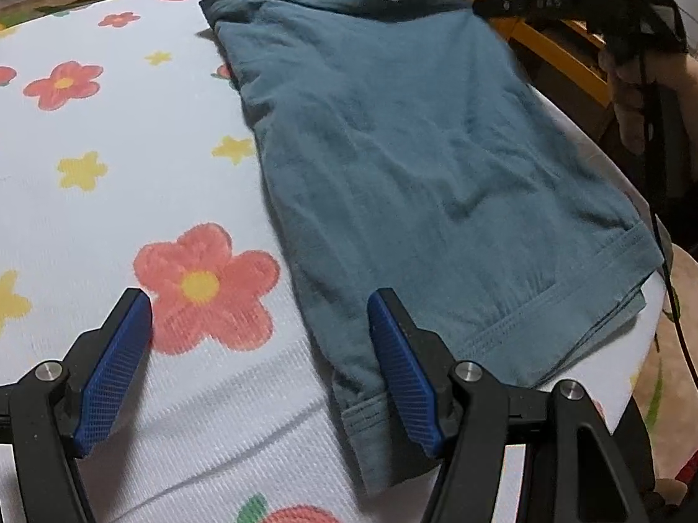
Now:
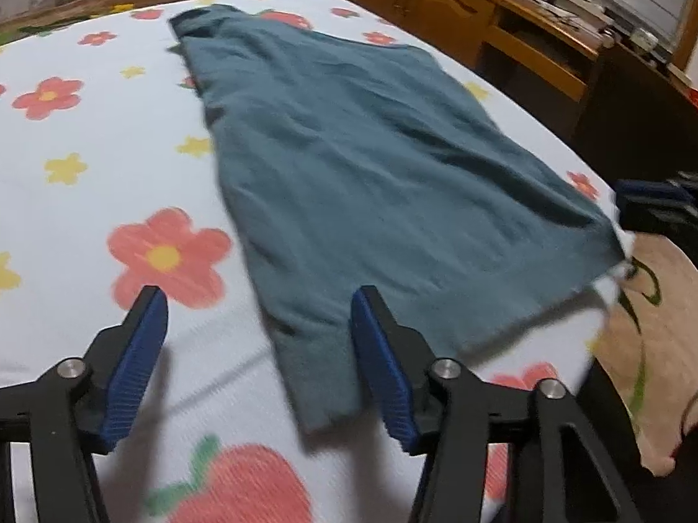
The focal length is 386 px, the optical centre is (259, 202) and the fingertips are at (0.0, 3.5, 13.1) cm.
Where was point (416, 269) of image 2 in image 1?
[476, 296]
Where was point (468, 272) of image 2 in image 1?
[526, 293]
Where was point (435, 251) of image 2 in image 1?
[495, 272]
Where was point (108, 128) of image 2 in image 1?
[131, 122]
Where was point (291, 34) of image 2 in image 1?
[335, 21]
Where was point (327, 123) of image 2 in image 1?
[382, 125]
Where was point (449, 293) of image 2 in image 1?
[510, 322]
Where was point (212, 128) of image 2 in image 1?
[254, 126]
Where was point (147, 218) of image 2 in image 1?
[181, 236]
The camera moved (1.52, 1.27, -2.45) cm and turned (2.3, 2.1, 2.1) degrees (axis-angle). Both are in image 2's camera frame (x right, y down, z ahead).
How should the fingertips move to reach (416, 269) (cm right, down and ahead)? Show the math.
Same point in image 1: (476, 296)
Lens distortion: too large to triangulate
Estimated depth ≈ 15.4 cm
Right of the camera ≈ 6.7 cm
Down from the camera ≈ 2.9 cm
From the fingertips = (right, down, depth) − fingertips = (6.7, 2.9, 15.4) − (0.0, 3.5, 13.1) = (6.7, -0.6, 2.3) cm
Would the fingertips close on that exact spot? no
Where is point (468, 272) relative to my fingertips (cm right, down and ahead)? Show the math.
Same point in image 1: (526, 293)
Lens distortion: too large to triangulate
Estimated depth ≈ 15.4 cm
Right of the camera ≈ 9.5 cm
Down from the camera ≈ 3.2 cm
From the fingertips = (right, down, depth) − fingertips = (9.5, 3.2, 15.4) − (0.0, 3.5, 13.1) = (9.5, -0.3, 2.3) cm
Would the fingertips close on that exact spot? no
